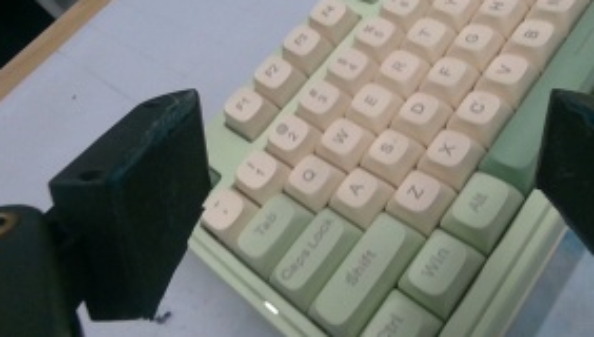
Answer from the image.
I need to know: is the spot at pixel (x=416, y=150) over 110mm from the camera? Answer yes or no.
yes
Depth to the spot at pixel (x=542, y=78), please. [mm]
Relative to the camera, the spot at pixel (x=542, y=78) sits at a depth of 150mm.
How far does the camera sit from the spot at pixel (x=226, y=64)? [mm]
In camera coordinates, the spot at pixel (x=226, y=64) has a depth of 277mm.
In the actual world, the spot at pixel (x=304, y=64) is how far from the spot at pixel (x=525, y=298)? [mm]
In the real scene, the spot at pixel (x=304, y=64) and the spot at pixel (x=525, y=298) are separated by 123mm, point to point.
The spot at pixel (x=9, y=194) and the spot at pixel (x=304, y=64): which one is nearer to the camera?
In the comparison between the spot at pixel (x=9, y=194) and the spot at pixel (x=304, y=64), the closer to the camera is the spot at pixel (x=304, y=64).
